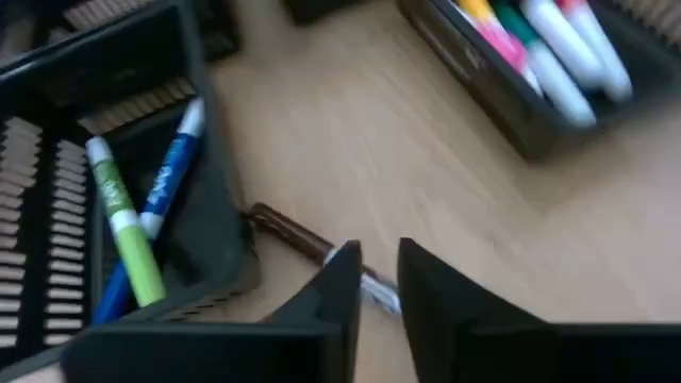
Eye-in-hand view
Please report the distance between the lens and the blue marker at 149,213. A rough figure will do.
Looking through the camera, the blue marker at 149,213 is about 17 centimeters away.
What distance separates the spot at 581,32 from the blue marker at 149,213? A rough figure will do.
distance from the spot at 581,32 to the blue marker at 149,213 is roughly 23 centimeters
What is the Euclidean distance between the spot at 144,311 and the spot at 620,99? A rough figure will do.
distance from the spot at 144,311 to the spot at 620,99 is roughly 21 centimeters
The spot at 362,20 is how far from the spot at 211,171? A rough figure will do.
The spot at 211,171 and the spot at 362,20 are 13 centimeters apart.
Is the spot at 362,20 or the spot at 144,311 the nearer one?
In the depth comparison of the spot at 362,20 and the spot at 144,311, the closer one is the spot at 144,311.
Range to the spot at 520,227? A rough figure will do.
Judging by eye, the spot at 520,227 is 14 centimeters from the camera.
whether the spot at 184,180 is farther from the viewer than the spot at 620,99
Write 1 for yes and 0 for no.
1
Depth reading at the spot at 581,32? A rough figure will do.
The range from the camera to the spot at 581,32 is 16 centimeters.
